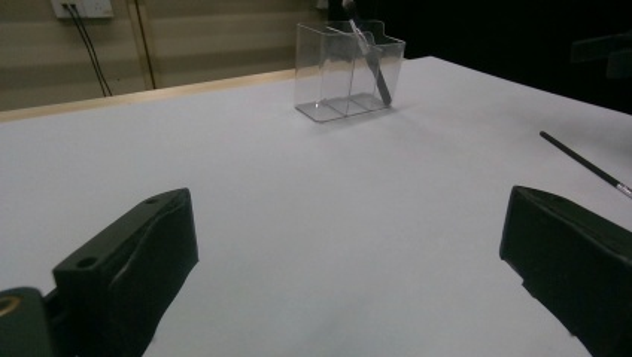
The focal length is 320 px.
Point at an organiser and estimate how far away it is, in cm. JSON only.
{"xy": [346, 70], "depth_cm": 36.5}
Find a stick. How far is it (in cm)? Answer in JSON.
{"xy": [585, 164], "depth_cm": 35.1}
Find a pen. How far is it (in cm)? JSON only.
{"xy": [370, 60], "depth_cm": 37.5}
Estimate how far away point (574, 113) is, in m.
0.480
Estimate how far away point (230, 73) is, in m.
1.602
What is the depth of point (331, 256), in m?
0.218
